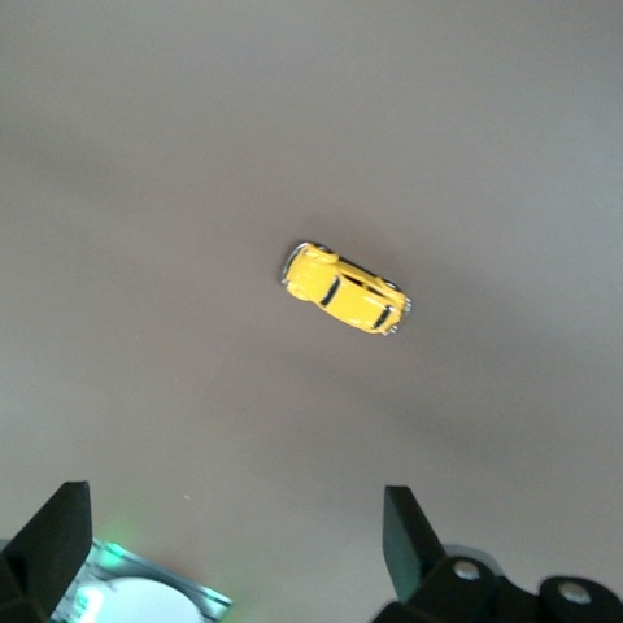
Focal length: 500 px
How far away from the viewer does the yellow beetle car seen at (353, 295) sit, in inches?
approximately 16.2 inches
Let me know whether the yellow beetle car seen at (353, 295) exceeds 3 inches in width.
nope
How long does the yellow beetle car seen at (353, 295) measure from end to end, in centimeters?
approximately 11.2 centimeters
